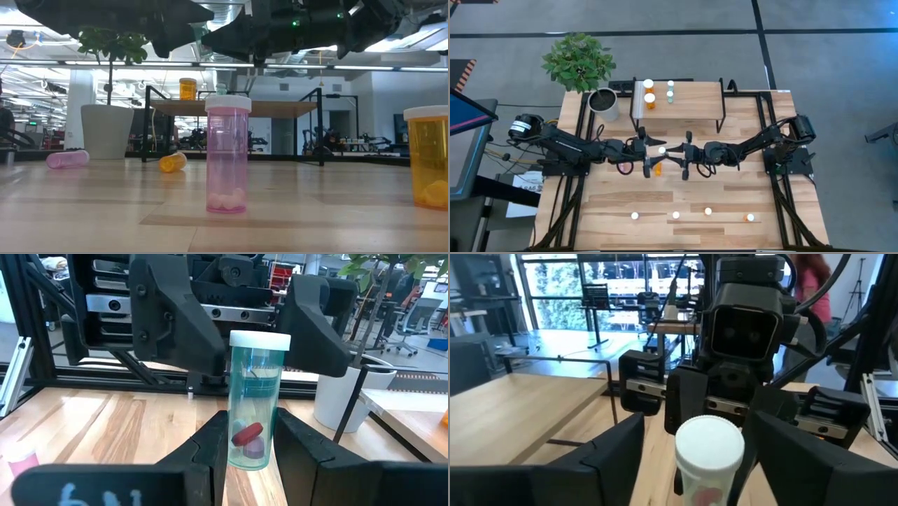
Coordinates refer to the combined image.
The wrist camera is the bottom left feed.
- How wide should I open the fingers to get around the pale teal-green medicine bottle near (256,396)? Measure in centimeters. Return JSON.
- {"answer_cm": 2}
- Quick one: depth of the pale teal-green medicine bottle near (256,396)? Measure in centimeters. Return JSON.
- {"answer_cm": 10}
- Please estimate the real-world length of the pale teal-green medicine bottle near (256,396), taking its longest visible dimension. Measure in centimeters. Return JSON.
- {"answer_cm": 7}
